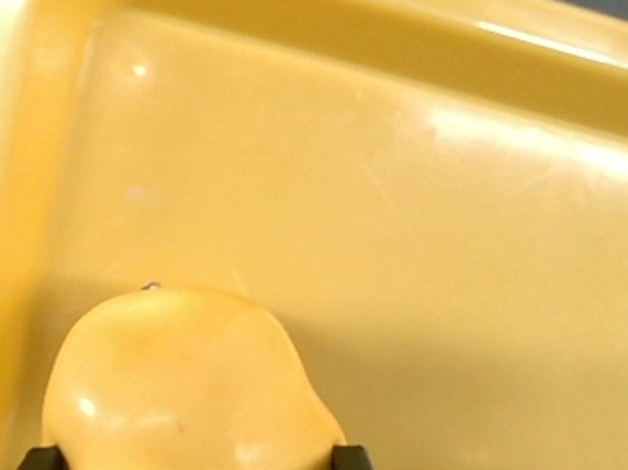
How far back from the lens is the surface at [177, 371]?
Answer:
~14.6cm
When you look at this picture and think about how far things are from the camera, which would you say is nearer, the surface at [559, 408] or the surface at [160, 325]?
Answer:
the surface at [160, 325]
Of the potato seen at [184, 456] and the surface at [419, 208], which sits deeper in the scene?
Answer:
the surface at [419, 208]
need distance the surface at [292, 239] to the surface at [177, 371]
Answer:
~8.0cm
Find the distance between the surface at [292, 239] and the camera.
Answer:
~21.7cm
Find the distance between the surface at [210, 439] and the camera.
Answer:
~14.1cm
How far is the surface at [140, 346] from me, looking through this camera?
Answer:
~14.8cm
